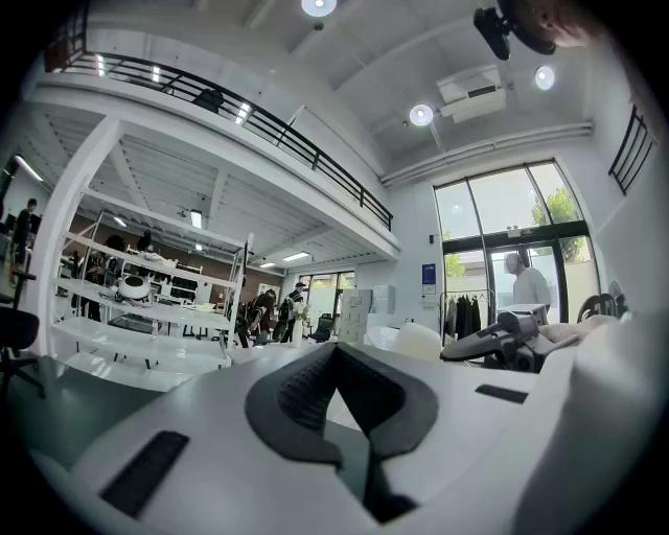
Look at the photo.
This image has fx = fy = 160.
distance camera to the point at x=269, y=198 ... 244 centimetres
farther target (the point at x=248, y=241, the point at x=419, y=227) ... the point at x=419, y=227
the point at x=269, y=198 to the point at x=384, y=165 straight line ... 360 centimetres
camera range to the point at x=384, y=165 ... 411 centimetres
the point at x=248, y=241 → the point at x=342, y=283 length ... 404 centimetres
